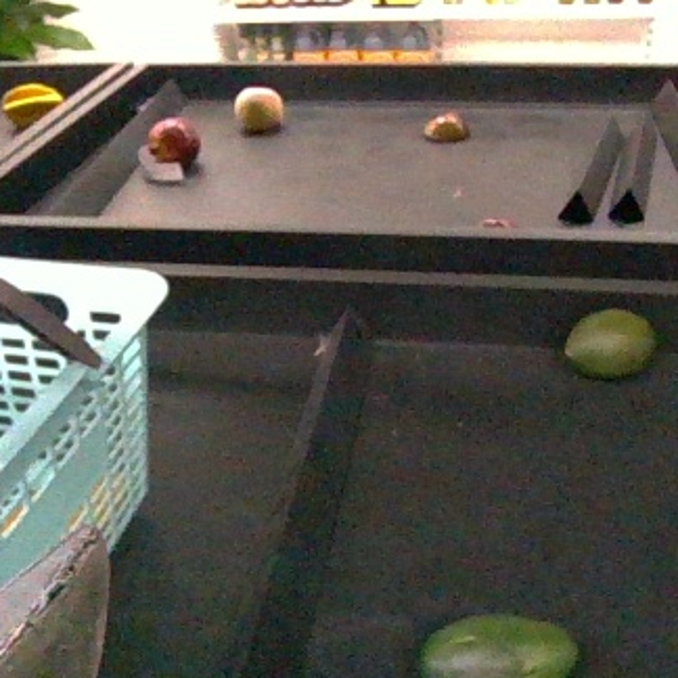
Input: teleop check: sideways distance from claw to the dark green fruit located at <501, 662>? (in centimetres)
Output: 6 cm to the right
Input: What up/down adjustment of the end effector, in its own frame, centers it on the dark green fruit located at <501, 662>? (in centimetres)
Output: 34 cm down
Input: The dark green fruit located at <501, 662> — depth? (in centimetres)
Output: 51 cm
